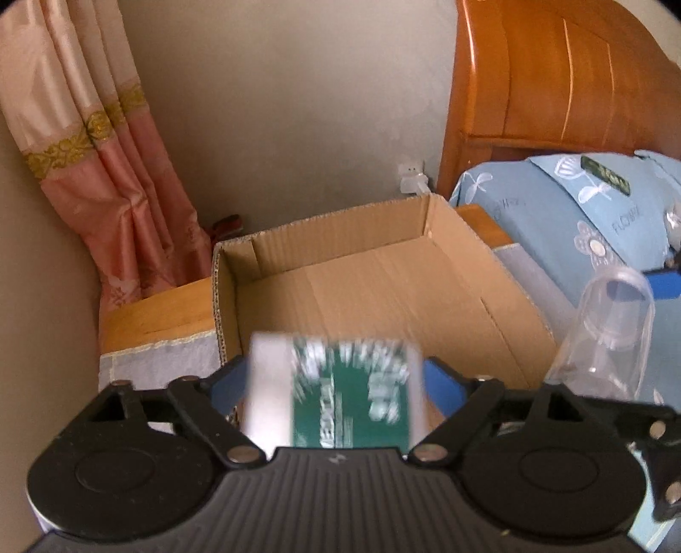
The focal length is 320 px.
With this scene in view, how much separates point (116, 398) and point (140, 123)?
1.879ft

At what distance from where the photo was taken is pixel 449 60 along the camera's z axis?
0.67 meters

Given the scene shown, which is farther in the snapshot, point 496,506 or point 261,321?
point 261,321

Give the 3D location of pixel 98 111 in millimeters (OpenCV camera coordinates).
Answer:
(-347, -252, 308)

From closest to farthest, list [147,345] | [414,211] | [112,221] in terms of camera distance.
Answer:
[147,345]
[414,211]
[112,221]

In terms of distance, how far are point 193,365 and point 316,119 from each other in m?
0.69

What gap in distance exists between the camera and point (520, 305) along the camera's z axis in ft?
0.80

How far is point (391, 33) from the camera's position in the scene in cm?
59.1

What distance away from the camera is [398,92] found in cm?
72.4

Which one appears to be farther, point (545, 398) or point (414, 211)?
point (414, 211)

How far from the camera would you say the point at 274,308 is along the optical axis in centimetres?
32.2

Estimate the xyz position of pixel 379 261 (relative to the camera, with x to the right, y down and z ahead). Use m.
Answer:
(0.048, -0.027, 0.362)

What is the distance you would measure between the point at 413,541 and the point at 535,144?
92.6cm

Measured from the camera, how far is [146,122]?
0.46 metres

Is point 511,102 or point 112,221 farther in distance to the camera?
point 511,102

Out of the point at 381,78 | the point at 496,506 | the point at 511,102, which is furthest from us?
the point at 381,78

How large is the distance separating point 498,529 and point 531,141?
2.988ft

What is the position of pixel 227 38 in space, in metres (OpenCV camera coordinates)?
(-0.247, -0.555, 0.521)

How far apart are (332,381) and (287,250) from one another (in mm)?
230

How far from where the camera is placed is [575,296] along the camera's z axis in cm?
45.4

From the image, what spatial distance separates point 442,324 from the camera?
29.8cm

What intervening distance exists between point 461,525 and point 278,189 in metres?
0.91

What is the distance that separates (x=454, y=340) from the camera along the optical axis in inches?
11.22
